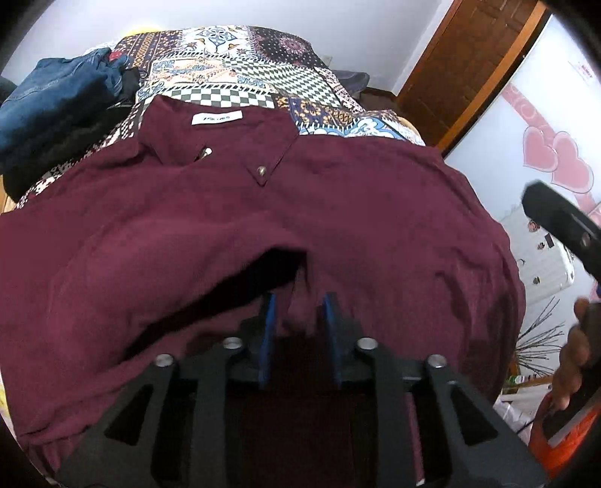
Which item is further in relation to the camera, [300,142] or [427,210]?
[300,142]

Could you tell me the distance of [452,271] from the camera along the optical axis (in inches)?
5.84

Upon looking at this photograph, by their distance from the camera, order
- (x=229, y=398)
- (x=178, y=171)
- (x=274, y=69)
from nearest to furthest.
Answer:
(x=229, y=398) → (x=178, y=171) → (x=274, y=69)

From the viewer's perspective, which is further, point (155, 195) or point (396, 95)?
point (396, 95)

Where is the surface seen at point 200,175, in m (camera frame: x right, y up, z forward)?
(-0.095, 0.065, 0.200)

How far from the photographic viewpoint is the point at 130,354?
9.7cm

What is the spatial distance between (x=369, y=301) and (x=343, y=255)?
38 mm

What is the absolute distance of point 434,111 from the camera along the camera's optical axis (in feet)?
4.747

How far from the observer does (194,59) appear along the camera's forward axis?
0.352 metres

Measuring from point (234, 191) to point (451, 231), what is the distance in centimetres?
20.5

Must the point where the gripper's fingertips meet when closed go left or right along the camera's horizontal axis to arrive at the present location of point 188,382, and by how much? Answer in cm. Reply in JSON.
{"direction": "left", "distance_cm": 3.7}

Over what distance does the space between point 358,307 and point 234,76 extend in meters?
0.377

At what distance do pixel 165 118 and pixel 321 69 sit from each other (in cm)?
56.4

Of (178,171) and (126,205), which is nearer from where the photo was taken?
(126,205)

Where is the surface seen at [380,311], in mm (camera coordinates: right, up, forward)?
(50, -43, 134)

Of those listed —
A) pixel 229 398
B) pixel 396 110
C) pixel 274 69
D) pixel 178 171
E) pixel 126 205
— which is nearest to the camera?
pixel 229 398

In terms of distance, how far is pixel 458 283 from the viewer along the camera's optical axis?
0.462 ft

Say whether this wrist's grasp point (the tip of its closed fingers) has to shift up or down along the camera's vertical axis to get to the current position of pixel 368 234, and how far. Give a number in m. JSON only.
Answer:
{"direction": "up", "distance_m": 0.042}

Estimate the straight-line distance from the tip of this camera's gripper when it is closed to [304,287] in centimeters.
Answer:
1.7

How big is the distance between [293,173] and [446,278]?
177 mm

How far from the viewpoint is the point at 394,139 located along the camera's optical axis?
27.9 centimetres

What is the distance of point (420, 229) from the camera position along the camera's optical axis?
18.1 centimetres

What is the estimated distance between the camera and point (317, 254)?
0.161m

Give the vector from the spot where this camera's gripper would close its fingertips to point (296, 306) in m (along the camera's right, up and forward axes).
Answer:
(-0.002, -0.004, 0.009)

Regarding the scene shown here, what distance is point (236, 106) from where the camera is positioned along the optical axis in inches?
10.96

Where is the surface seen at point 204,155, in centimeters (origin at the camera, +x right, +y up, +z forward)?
(-9.5, 8.7, 20.4)

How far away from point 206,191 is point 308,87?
42.2 cm
